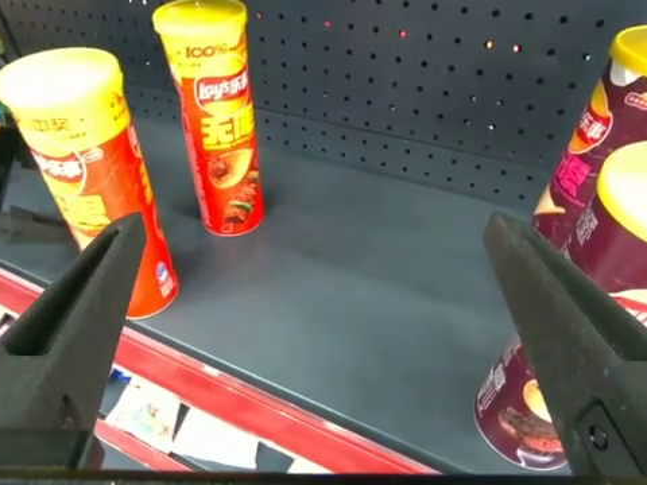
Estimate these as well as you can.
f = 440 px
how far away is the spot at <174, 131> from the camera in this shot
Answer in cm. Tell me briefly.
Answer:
Around 59.1 centimeters.
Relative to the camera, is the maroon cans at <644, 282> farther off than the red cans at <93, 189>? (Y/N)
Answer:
N
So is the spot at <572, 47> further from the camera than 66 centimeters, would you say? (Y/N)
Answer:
N
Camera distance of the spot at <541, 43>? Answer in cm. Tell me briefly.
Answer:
I'd estimate 39.0 centimeters.
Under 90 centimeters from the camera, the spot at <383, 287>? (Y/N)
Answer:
Y
